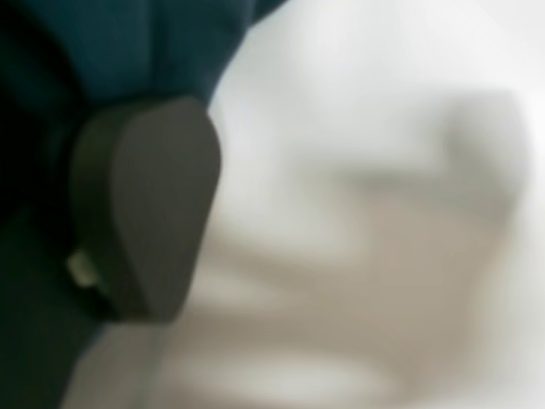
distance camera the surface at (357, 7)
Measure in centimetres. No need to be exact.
Approximately 12 centimetres.
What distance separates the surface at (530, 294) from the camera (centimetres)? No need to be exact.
Somewhere near 12 centimetres.
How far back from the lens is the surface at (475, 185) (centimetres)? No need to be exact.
Roughly 12 centimetres from the viewpoint.
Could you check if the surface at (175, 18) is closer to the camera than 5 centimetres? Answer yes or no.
No.
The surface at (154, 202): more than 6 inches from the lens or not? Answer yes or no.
No.
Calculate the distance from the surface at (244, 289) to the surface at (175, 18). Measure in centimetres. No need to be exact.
Approximately 6 centimetres.
